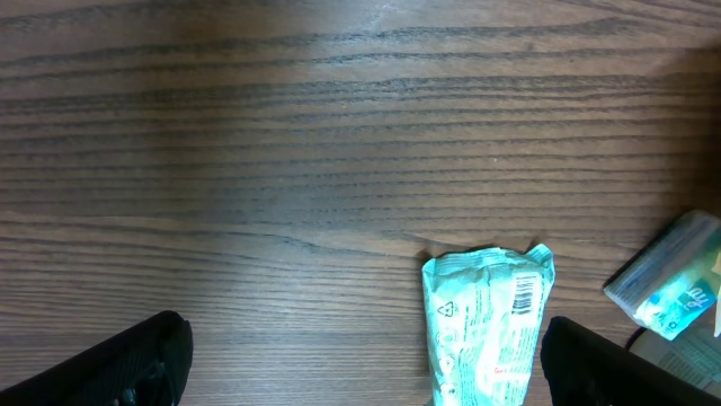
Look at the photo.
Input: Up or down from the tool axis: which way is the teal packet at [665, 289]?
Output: To aim directly at the teal packet at [665, 289], the end effector must shift, in its own frame, down.
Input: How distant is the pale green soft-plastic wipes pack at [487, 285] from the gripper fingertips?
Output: About 12.7 cm from the pale green soft-plastic wipes pack.
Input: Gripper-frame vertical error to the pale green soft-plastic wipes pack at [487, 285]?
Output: For the arm to point straight at the pale green soft-plastic wipes pack at [487, 285], its up/down shift in the end effector's frame is 5.6 cm down.
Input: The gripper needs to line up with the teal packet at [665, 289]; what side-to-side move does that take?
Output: From here, 18.3 cm to the right.
